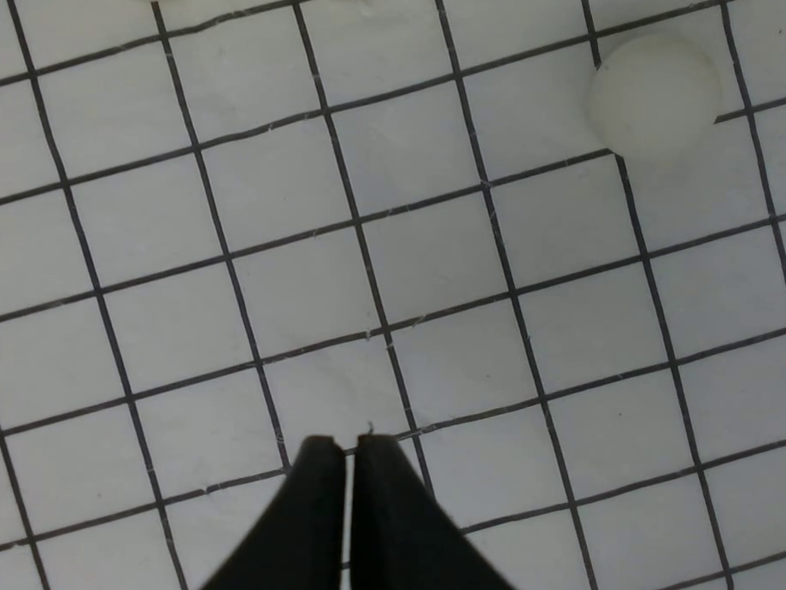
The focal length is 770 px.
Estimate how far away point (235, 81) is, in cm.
26.9
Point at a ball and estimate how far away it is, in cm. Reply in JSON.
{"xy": [654, 97], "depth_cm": 24.1}
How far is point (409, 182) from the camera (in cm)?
27.2
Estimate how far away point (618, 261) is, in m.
0.28
